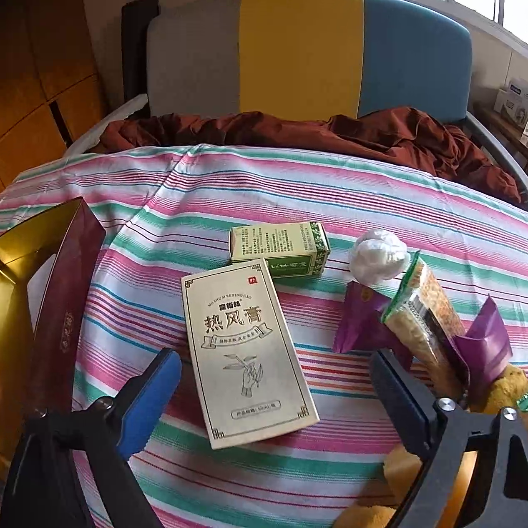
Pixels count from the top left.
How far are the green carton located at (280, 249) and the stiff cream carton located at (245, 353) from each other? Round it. 8 centimetres
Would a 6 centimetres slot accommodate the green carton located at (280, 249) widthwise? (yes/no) yes
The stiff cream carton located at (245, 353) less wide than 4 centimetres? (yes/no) no
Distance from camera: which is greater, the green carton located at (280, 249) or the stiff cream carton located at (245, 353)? the green carton
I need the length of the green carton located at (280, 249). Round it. 7 centimetres
